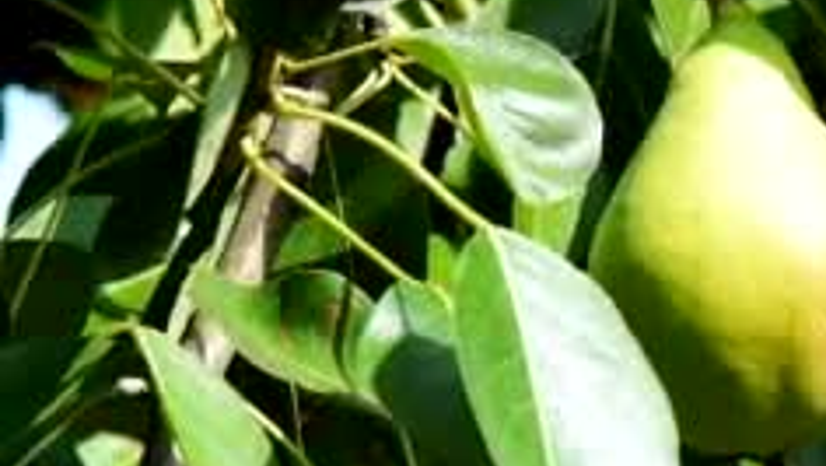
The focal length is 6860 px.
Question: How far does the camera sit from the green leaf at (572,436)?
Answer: The green leaf at (572,436) sits about 4.6 feet away.

